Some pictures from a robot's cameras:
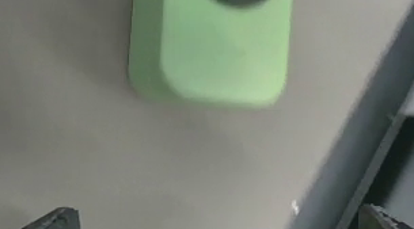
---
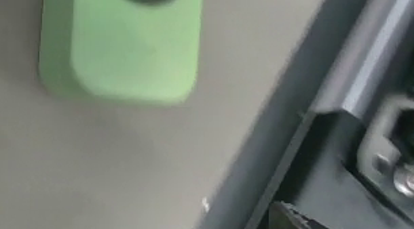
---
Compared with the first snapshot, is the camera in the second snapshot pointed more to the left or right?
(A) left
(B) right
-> (B)
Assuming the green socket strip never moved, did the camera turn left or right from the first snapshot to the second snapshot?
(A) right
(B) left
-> (A)
